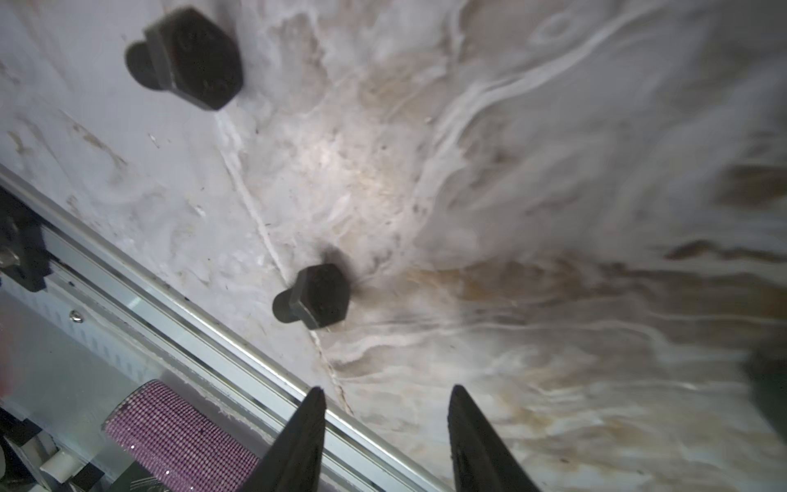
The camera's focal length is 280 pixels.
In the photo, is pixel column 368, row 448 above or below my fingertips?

below

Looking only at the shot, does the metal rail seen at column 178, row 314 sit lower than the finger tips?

no

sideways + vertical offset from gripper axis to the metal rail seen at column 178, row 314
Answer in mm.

128 millimetres to the left / 26 millimetres down

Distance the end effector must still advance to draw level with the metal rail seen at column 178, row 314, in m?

0.075 metres

